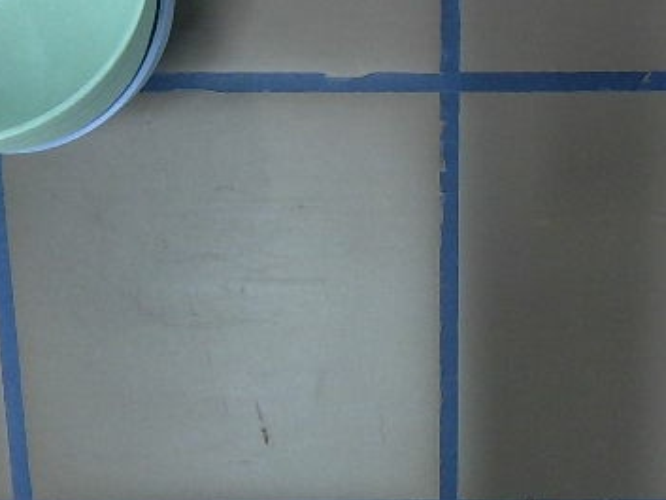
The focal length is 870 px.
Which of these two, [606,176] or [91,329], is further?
[91,329]

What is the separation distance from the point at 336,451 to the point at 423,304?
0.098 m

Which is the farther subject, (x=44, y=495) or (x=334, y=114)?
(x=44, y=495)

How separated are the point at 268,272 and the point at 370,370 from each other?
0.254 ft

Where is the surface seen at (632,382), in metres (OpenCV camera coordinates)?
(0.165, 0.073, 0.468)

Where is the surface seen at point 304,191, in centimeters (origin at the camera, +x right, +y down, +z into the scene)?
(-1.5, -3.1, 46.9)

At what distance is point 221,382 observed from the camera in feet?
1.624

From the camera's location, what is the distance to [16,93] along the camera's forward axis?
45.5 cm

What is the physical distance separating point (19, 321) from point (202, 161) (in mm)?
136

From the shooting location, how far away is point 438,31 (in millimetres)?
445

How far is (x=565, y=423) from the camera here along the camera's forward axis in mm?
477

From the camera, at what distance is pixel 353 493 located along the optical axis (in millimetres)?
499

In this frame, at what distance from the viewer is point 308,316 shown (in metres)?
0.482

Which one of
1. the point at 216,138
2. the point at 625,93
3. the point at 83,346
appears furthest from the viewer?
the point at 83,346

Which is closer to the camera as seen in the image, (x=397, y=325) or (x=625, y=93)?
(x=625, y=93)

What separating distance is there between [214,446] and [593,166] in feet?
0.854

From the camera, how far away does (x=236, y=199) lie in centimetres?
47.4

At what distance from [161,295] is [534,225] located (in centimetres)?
20.5

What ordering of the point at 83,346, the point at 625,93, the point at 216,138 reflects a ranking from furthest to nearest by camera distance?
the point at 83,346, the point at 216,138, the point at 625,93

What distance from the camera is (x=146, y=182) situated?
1.569 feet

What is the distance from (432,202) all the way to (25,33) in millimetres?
222

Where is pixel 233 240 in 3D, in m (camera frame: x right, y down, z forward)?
(-0.053, -0.005, 0.479)

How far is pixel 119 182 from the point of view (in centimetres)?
48.0
